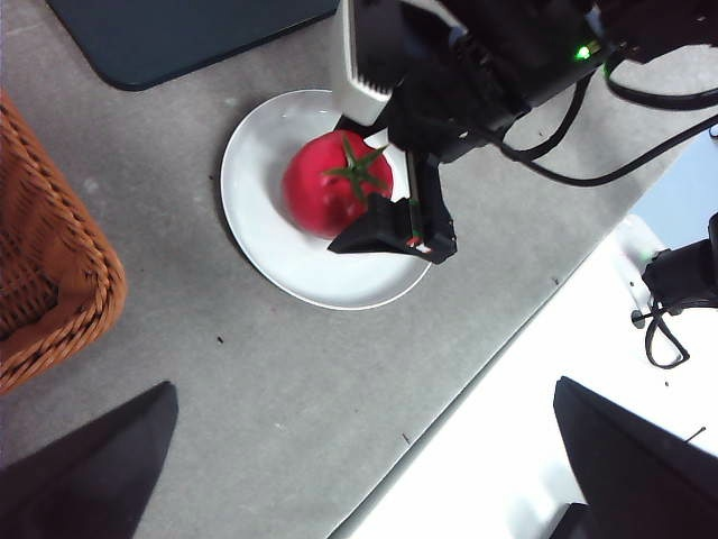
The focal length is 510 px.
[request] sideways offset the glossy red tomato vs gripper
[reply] 2.7 cm left
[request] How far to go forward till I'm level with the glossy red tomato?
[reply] 25.4 cm
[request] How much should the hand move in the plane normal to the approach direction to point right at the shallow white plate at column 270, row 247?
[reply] 7.5 cm left and 4.9 cm down
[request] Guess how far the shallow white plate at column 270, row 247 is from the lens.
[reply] 38.8 cm
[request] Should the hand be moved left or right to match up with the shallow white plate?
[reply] left
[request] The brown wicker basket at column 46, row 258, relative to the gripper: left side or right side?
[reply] left
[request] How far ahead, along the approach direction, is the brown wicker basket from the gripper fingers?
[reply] 18.9 cm
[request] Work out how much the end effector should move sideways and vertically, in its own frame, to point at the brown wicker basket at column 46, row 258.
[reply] 19.6 cm left and 3.2 cm down
